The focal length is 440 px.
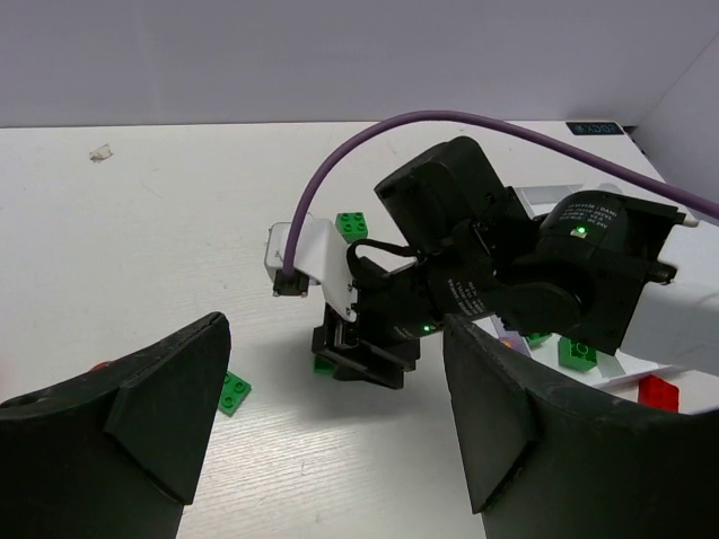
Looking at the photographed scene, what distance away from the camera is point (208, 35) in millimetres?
503

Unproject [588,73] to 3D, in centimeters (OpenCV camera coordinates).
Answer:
(35.7, -30.5, 69.3)

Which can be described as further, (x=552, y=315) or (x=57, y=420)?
(x=552, y=315)

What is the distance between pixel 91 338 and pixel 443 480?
13.90 inches

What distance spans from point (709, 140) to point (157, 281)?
83.8cm

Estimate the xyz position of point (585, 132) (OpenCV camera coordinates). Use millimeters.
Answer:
(383, -233, 757)

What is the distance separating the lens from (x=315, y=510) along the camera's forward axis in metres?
0.37

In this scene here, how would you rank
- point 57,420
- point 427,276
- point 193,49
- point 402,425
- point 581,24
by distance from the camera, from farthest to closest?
1. point 581,24
2. point 193,49
3. point 402,425
4. point 427,276
5. point 57,420

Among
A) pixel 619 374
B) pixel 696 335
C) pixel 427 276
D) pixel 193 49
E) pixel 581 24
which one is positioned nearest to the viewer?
pixel 696 335

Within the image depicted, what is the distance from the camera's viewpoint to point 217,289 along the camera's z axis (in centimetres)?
46.4

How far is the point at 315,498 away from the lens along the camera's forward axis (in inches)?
14.67

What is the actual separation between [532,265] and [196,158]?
18.03 inches

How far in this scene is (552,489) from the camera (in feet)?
0.22

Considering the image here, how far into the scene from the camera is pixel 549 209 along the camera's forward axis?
0.63 meters

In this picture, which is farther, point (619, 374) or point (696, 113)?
point (696, 113)

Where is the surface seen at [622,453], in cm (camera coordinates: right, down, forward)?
(3.0, 2.1, 5.1)

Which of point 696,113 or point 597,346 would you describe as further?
point 696,113

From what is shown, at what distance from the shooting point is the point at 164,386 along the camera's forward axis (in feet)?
0.32

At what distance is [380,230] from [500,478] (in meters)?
0.47

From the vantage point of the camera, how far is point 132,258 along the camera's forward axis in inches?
18.31

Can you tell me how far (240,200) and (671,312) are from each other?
0.45m

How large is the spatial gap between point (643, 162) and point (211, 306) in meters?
0.72

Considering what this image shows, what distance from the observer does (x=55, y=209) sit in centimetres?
48.0
